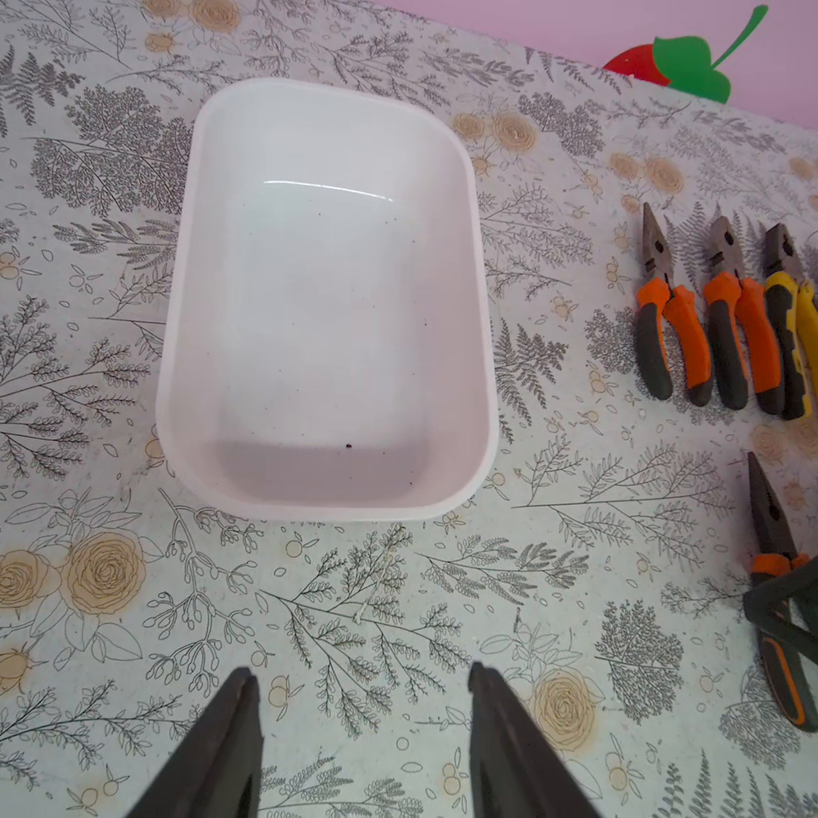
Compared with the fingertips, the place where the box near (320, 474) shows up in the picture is higher.
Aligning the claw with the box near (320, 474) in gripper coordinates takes 0.033 metres to the left and 0.053 metres down.
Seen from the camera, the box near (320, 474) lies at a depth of 0.260 metres.
